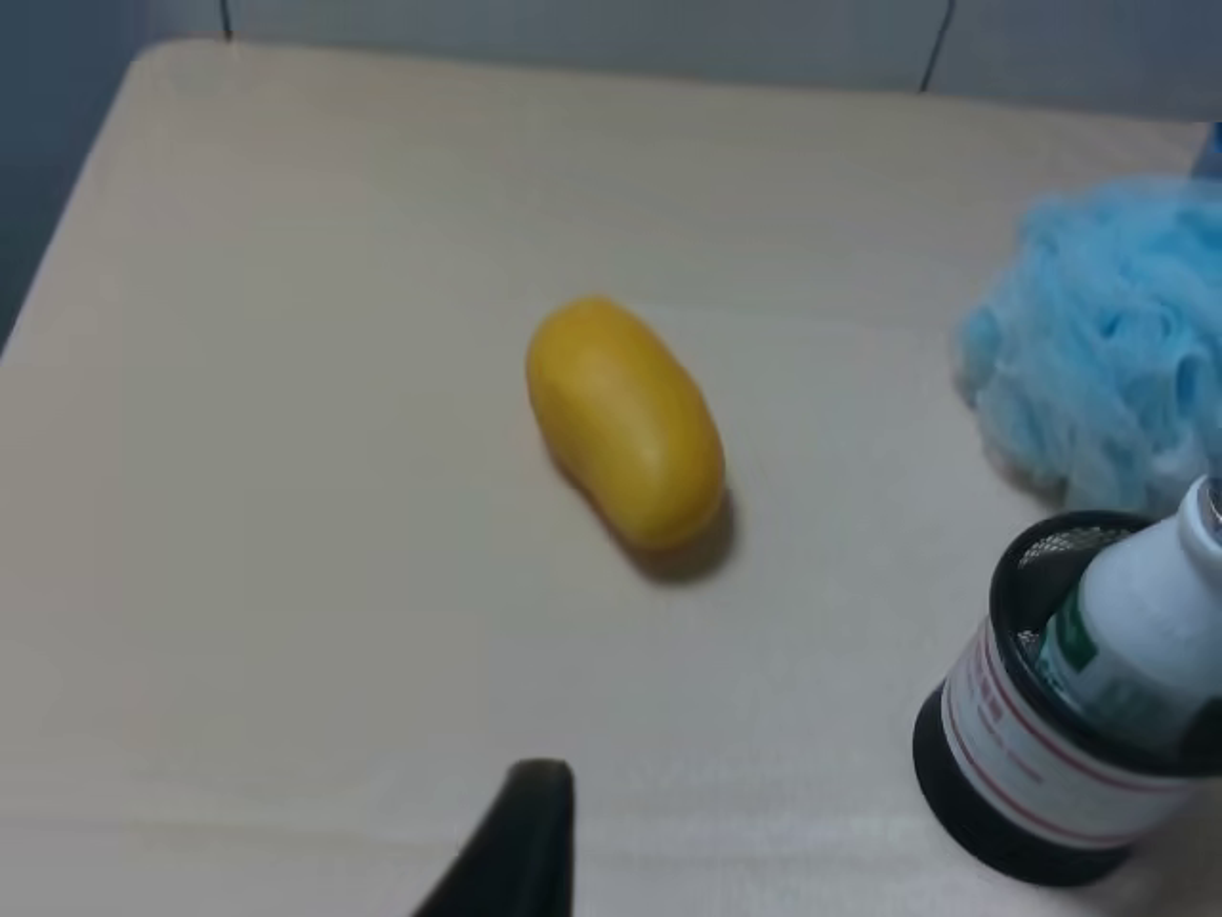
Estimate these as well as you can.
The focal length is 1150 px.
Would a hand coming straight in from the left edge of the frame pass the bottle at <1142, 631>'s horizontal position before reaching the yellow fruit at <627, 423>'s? No
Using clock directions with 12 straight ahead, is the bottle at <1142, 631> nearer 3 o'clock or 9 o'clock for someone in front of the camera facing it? 9 o'clock
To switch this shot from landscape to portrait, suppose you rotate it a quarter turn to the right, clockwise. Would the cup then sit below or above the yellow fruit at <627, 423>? Below
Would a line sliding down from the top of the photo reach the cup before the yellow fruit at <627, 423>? No
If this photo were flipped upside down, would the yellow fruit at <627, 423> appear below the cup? Yes
